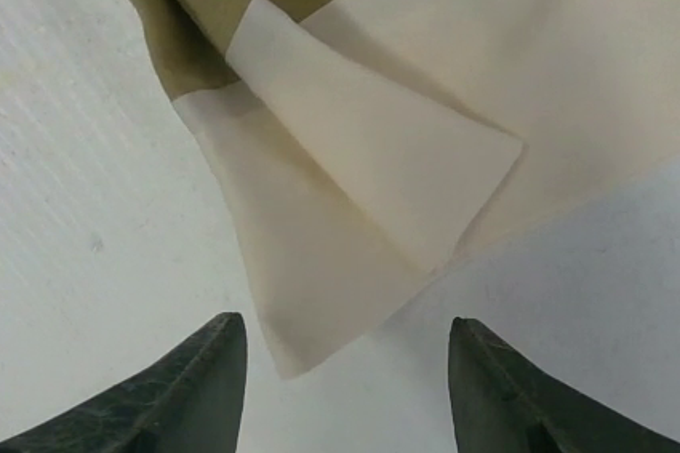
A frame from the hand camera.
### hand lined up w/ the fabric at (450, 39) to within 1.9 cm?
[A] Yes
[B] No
[B] No

